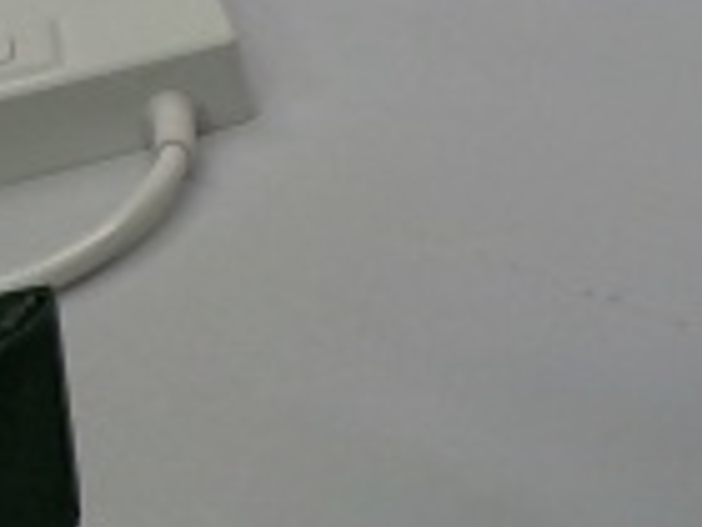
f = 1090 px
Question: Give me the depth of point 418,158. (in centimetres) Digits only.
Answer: 26.7

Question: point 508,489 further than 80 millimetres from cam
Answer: yes

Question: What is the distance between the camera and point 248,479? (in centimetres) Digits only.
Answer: 19.8

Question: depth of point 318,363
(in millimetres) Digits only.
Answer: 218

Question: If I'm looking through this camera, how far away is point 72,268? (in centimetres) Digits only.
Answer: 24.6

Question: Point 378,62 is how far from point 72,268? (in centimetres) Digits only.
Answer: 10.7

